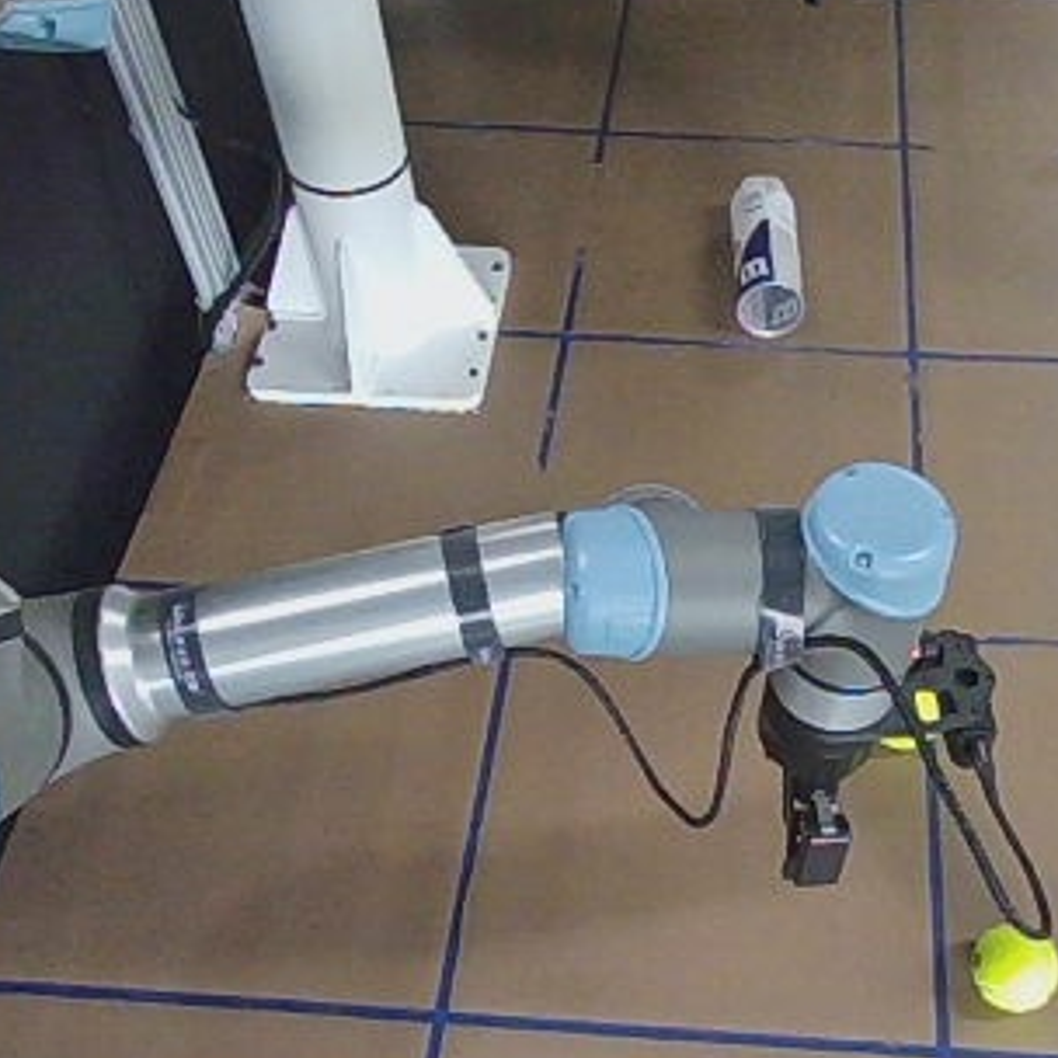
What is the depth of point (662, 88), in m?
1.767
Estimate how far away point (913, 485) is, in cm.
63.3
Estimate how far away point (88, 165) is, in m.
1.322
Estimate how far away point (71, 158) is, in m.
1.283
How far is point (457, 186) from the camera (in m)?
1.638
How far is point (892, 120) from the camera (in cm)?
172.2
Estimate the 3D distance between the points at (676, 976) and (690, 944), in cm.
3.0
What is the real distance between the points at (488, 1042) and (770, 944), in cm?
23.9
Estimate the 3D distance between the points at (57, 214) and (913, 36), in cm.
120.4
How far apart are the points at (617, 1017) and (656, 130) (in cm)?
120.5
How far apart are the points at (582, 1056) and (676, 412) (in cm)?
70.9
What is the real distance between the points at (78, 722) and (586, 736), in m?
0.520
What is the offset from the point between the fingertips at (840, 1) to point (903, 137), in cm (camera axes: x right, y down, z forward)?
11.1, 6.2, 23.0
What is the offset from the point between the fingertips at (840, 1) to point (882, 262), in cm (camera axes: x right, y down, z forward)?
6.1, 27.3, 8.5
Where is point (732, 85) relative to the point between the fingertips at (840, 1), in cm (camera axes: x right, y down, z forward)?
-11.2, -3.9, 30.2
